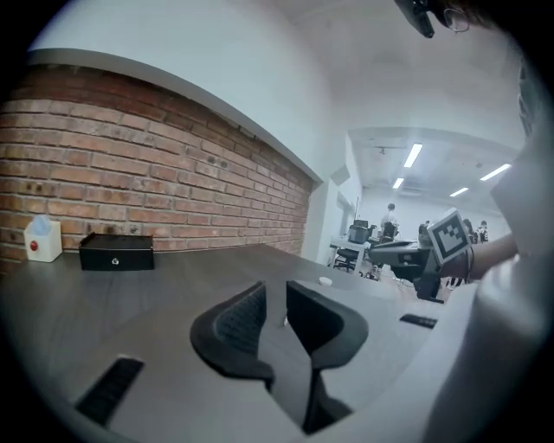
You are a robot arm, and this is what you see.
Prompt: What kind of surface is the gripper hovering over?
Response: A dark grey tabletop

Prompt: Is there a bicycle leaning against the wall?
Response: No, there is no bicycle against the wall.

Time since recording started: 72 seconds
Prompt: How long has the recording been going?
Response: 72 seconds

Prompt: The brick wall at (155, 182) and pixel (372, 188): which is further from the camera?
Response: pixel (372, 188)

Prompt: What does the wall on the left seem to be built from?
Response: Reddish-brown bricks

Prompt: What's the range from the camera to the case at (325, 280), in mm?
Response: 470

